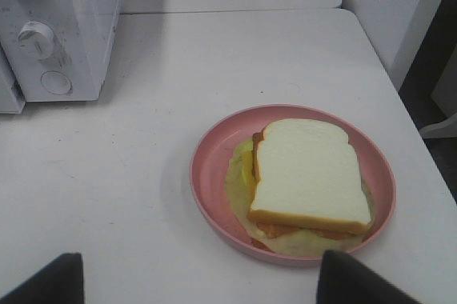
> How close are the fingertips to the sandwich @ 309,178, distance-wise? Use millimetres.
approx. 284 mm
